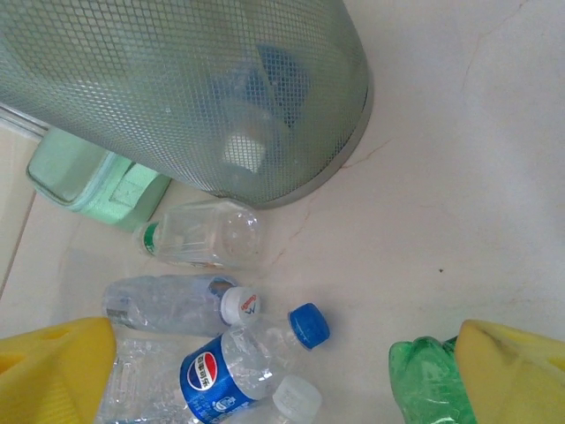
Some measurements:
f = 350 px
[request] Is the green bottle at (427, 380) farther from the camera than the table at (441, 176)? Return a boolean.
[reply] False
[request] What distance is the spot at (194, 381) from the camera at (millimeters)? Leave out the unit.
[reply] 252
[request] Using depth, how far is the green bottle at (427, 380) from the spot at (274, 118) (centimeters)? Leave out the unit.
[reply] 18
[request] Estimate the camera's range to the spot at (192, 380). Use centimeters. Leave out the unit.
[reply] 25
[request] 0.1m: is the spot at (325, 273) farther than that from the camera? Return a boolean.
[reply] True
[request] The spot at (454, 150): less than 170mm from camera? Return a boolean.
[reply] False
